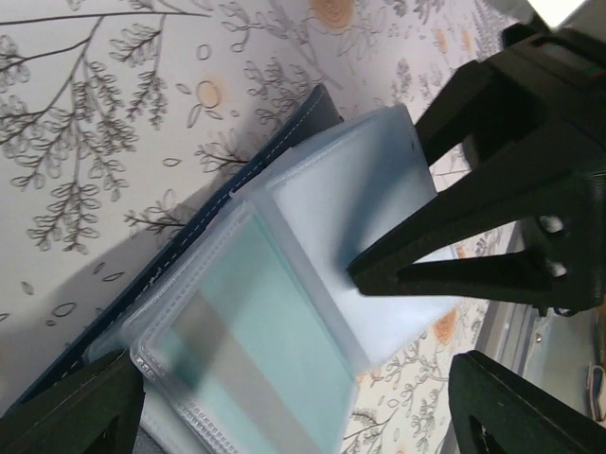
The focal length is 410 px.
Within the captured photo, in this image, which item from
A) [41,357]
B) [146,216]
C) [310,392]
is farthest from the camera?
[310,392]

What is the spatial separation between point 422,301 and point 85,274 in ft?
0.411

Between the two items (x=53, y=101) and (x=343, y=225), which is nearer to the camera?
(x=53, y=101)

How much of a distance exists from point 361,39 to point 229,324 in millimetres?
162

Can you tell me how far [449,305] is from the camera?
7.01 inches

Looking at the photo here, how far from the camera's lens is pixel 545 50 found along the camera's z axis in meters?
0.136

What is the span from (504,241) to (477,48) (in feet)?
0.570

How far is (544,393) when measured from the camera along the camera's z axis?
71mm

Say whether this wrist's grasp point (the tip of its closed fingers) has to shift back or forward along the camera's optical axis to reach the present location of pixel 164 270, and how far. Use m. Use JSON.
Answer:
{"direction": "forward", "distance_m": 0.022}

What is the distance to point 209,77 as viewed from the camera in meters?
0.133

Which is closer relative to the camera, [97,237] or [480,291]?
[97,237]

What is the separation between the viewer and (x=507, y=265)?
145 mm

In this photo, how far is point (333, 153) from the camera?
5.43 inches

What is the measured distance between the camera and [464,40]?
329mm

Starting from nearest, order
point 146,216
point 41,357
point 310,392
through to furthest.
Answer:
point 41,357 < point 146,216 < point 310,392

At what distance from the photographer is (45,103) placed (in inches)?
3.75

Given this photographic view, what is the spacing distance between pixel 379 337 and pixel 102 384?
10.9cm

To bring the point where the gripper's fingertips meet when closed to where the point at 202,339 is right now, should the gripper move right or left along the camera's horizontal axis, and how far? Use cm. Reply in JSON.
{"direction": "left", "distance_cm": 2.5}

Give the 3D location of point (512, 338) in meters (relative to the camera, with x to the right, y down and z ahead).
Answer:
(0.194, 0.103, 0.384)

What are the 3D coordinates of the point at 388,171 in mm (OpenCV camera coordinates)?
(31, -20, 150)

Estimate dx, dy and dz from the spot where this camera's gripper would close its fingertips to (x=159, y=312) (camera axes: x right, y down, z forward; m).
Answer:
(-0.033, -0.013, 0.003)

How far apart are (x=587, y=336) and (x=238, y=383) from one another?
0.801m

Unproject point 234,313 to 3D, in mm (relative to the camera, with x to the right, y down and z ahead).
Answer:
(-20, 25, 117)

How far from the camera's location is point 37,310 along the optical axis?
92 mm

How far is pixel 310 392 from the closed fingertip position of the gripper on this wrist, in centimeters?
5.0

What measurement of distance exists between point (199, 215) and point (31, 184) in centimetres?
4.7
